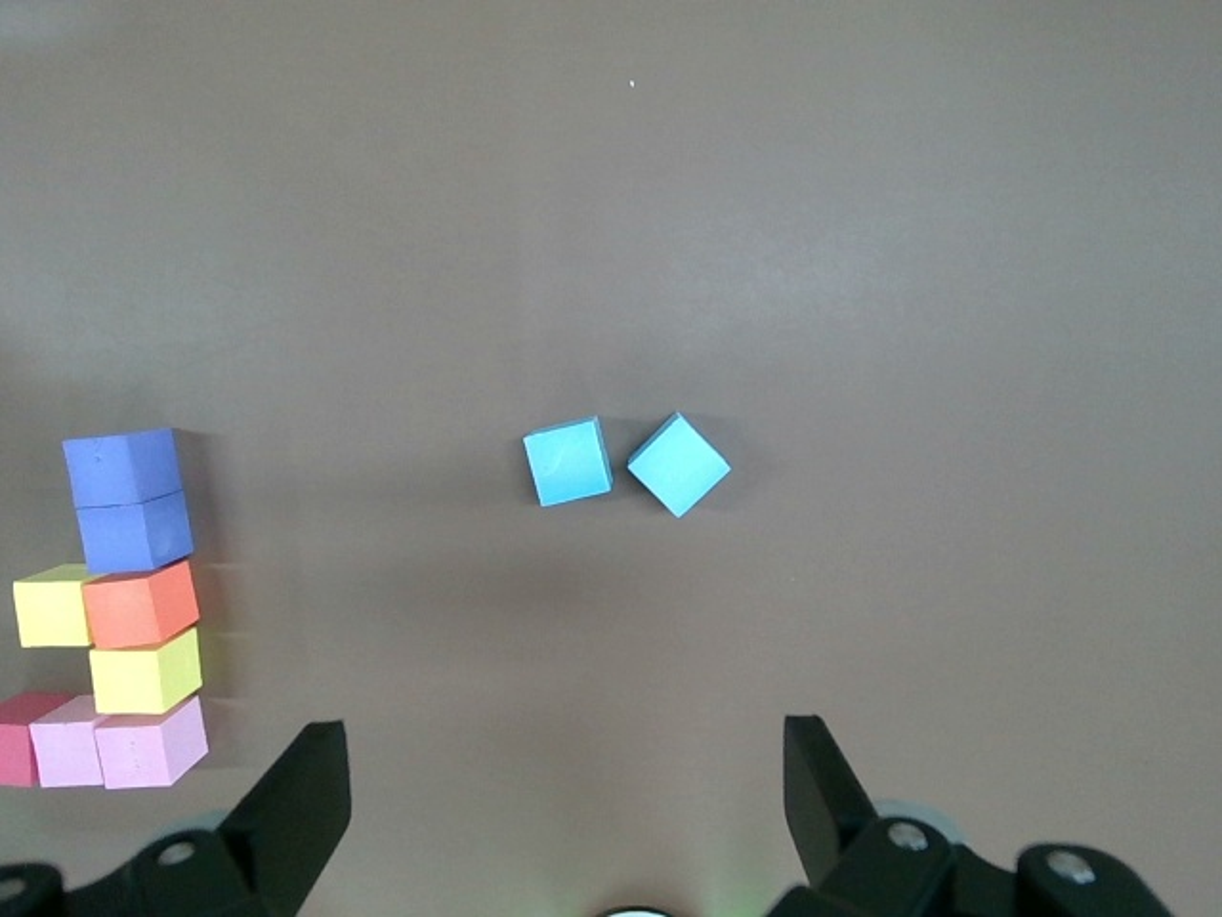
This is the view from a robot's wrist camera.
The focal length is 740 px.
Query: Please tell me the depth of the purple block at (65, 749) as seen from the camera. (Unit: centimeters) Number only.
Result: 66
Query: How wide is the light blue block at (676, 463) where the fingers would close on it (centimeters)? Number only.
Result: 6
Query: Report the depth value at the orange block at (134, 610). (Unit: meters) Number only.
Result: 0.65
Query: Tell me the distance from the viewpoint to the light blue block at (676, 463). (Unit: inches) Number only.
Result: 24
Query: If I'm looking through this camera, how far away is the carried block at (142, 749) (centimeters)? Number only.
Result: 66
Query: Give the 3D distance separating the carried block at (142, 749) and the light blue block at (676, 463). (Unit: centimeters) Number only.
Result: 55
